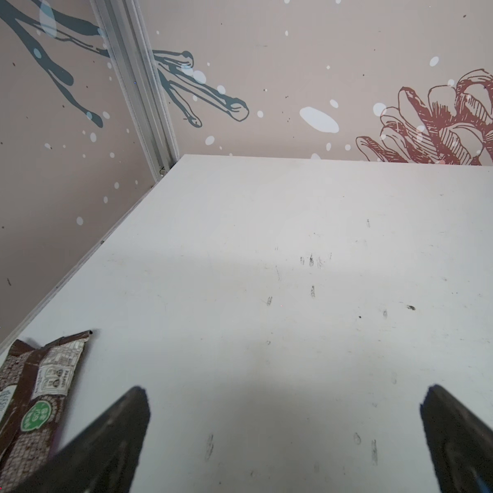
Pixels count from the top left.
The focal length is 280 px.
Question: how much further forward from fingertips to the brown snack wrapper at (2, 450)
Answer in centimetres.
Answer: ~2.7 centimetres

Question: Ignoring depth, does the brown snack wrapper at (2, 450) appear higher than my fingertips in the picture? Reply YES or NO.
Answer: NO

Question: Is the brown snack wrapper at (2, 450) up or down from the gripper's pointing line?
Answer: down

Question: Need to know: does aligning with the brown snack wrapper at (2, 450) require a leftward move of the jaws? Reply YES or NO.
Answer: YES

